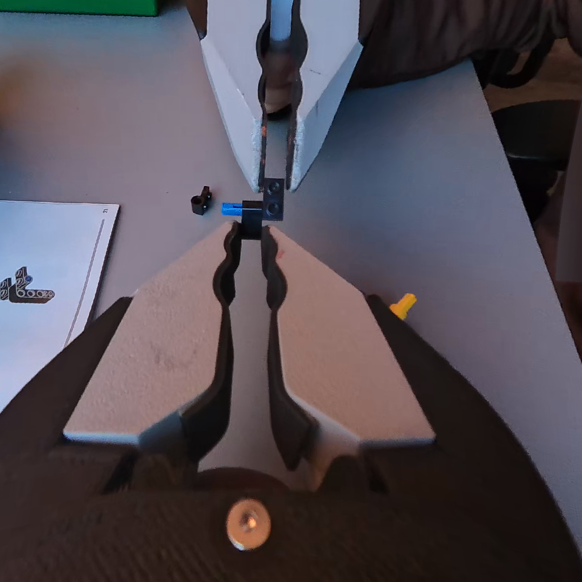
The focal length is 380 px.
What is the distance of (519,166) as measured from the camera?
0.37 m

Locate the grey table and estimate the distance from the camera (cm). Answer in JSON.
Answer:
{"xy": [95, 105], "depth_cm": 24.4}

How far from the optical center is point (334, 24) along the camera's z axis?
0.473ft

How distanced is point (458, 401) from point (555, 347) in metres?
0.16

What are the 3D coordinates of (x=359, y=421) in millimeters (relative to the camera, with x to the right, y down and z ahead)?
(11, 23, 70)

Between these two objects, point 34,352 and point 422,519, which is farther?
point 34,352

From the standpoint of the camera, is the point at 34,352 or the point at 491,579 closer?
the point at 491,579

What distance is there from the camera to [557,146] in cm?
36.0

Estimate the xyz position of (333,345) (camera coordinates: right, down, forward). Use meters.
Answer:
(0.009, 0.011, 0.084)

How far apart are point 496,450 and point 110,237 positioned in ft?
0.63

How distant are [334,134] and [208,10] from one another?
0.452 ft

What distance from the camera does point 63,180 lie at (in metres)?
0.21

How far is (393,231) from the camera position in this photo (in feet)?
0.74

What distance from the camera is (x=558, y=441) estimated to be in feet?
0.60

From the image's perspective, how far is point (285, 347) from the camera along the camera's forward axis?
0.08 m

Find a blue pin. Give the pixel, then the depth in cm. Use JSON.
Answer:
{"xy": [230, 208], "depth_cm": 14.1}

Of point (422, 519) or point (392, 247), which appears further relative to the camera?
point (392, 247)

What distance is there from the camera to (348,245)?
21.7 cm

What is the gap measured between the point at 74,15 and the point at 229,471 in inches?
14.97

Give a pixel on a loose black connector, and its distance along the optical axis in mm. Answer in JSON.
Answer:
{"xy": [201, 201], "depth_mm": 210}
